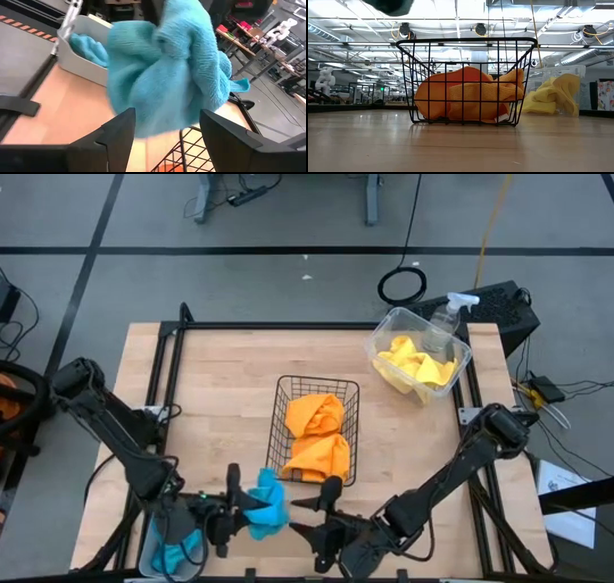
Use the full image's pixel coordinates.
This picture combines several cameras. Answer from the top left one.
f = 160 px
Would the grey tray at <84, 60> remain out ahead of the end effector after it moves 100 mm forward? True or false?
true

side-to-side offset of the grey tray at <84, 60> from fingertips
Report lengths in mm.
156 mm left

